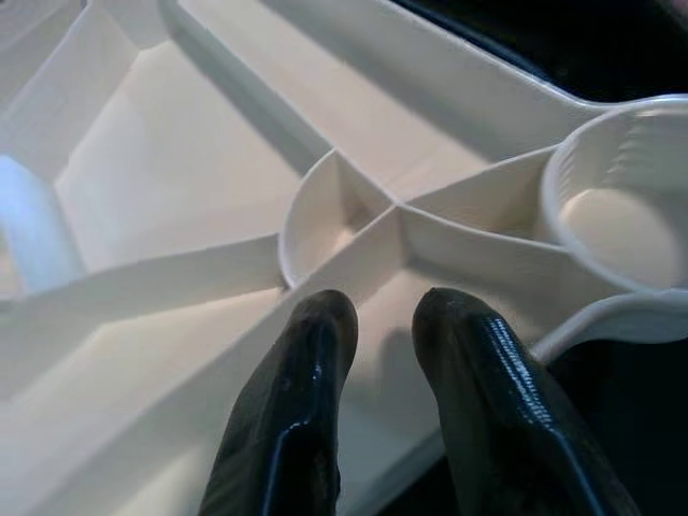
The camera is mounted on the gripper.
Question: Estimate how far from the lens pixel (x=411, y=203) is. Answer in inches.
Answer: roughly 5.0 in

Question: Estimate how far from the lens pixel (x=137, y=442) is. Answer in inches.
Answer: roughly 4.6 in

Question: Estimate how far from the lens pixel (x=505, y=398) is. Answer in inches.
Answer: roughly 2.4 in

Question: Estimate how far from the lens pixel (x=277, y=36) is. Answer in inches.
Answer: roughly 8.3 in

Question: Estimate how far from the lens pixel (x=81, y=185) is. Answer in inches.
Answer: roughly 8.2 in

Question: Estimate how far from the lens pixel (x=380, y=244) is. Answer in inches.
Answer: roughly 5.0 in

